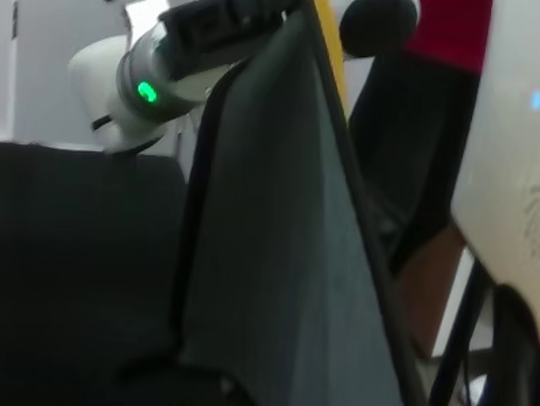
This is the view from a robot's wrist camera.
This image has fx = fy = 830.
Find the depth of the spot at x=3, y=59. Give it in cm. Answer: Approx. 90.7 centimetres.
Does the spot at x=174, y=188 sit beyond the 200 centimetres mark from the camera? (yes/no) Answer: No.
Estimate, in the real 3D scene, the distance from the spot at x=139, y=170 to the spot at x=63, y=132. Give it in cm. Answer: Approx. 13.4 centimetres.
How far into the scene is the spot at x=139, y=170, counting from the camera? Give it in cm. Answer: Approx. 90.9 centimetres.
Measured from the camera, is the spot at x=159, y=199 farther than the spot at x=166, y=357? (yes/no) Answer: Yes.
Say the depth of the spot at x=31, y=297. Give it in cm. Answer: Approx. 67.7 centimetres.
